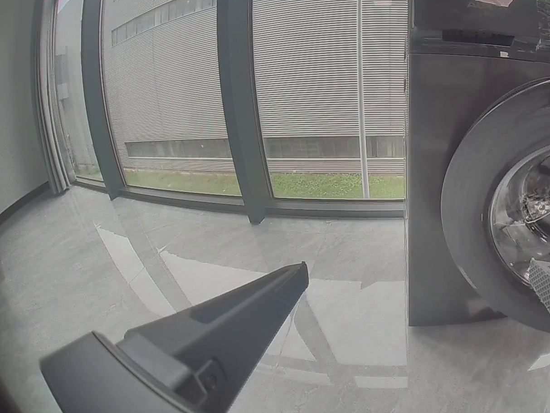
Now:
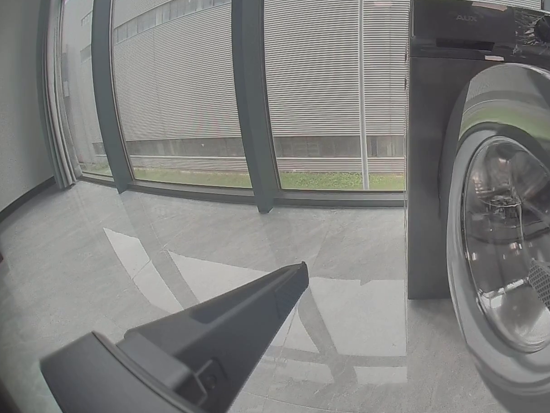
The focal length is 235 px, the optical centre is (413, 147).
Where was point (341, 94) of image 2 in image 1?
[335, 97]
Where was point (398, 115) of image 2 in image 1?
[398, 115]
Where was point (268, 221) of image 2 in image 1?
[259, 233]
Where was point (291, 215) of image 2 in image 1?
[284, 226]
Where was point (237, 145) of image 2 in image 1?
[228, 151]
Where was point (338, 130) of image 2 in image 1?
[332, 135]
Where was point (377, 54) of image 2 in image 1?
[377, 54]
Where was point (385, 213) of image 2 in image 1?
[384, 225]
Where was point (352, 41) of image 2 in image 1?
[351, 41]
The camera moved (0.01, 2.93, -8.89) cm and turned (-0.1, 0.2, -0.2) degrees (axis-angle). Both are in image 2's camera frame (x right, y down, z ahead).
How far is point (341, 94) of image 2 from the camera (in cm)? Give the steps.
Match in image 1: (335, 97)
Lens distortion: small
Corrected for the turn = (335, 97) rotated by (0.1, -0.2, 0.2) degrees = (334, 96)
Parallax in x = 334 − 341 = -7 px, too small to triangulate
Estimated depth ≈ 109.7 cm
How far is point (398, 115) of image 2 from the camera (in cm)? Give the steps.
Match in image 1: (398, 115)
Lens distortion: small
Corrected for the turn = (398, 115) rotated by (0.1, -0.2, 0.2) degrees = (397, 115)
Parallax in x = 397 − 398 = -1 px, too small to triangulate
Estimated depth ≈ 114.2 cm
